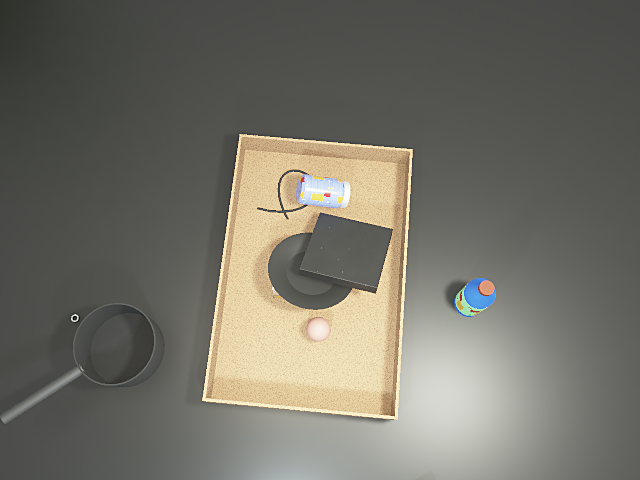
Operator: Checking: how far is the jar located at (322, 191) from my camera right now?
Robot: 1.43 m
Operator: How far off is the bottle located at (475, 297) from the ball located at (318, 329)?
Robot: 0.34 m
Operator: From where this photo was taken, how far away is the ball located at (318, 329)?
Robot: 1.37 m
Operator: Depth reading at the bottle located at (475, 297)?
Robot: 1.31 m
